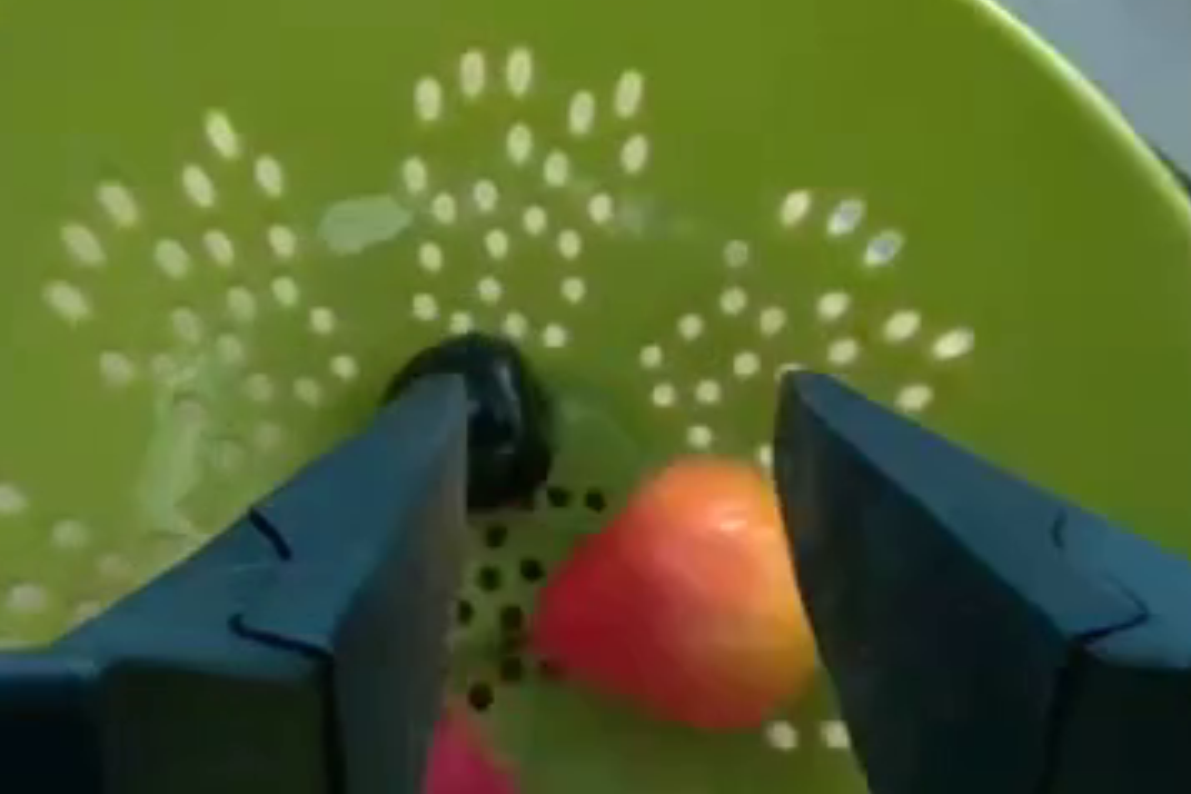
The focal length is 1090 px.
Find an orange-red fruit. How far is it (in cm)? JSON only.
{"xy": [685, 595], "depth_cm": 13.7}
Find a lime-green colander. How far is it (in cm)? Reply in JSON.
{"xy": [478, 155], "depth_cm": 15.6}
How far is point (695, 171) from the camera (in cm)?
15.5
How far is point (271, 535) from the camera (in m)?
0.072
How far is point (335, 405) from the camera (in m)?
0.155
